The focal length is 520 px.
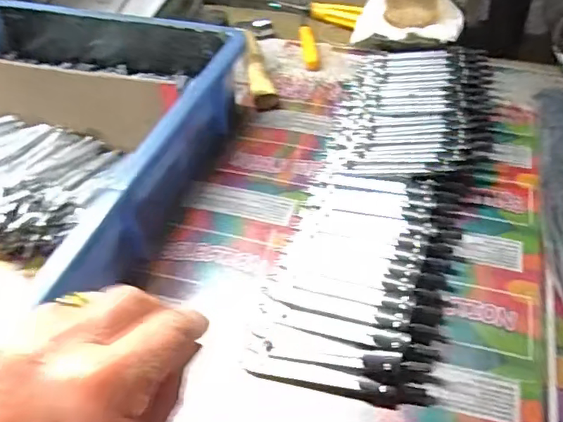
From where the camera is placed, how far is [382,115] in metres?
0.47

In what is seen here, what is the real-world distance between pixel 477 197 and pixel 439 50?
0.596 feet

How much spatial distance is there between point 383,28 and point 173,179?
300 mm

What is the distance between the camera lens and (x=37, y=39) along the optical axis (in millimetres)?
541

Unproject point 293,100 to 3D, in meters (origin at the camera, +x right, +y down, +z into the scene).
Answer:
(0.015, -0.113, 0.527)

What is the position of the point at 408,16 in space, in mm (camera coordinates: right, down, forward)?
(145, -220, 574)

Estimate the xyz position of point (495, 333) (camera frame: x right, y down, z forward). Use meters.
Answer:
(0.142, 0.080, 0.332)

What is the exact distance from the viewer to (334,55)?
1.899 feet

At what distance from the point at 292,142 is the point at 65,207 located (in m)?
0.20

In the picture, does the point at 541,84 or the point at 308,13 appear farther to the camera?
the point at 308,13

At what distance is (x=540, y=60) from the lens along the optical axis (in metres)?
0.54

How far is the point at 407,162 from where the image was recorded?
41.7 centimetres

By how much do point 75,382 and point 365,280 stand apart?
0.723 feet

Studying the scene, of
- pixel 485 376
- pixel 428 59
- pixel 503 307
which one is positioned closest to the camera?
pixel 485 376

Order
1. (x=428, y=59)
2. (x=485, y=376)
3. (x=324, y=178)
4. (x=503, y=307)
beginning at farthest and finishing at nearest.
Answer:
(x=428, y=59), (x=324, y=178), (x=503, y=307), (x=485, y=376)

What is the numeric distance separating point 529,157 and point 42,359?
0.41m

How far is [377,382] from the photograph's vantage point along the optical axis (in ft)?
1.00

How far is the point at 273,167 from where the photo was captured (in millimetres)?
459

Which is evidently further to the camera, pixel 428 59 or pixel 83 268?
pixel 428 59

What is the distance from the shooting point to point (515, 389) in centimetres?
30.5

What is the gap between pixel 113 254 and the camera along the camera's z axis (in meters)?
0.35

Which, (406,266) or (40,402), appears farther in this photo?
(406,266)

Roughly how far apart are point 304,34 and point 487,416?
441 millimetres
